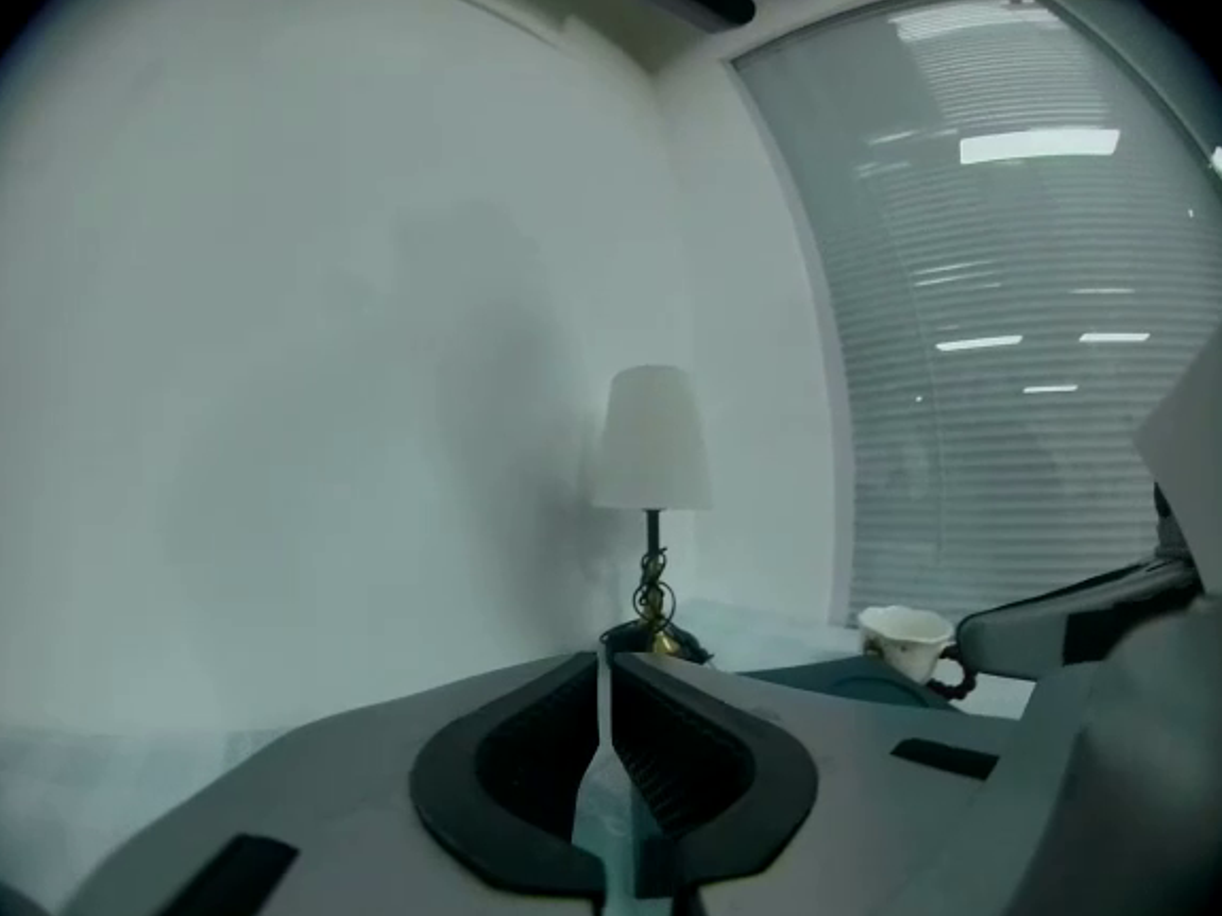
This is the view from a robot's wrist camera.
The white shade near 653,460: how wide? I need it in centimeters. 11.8
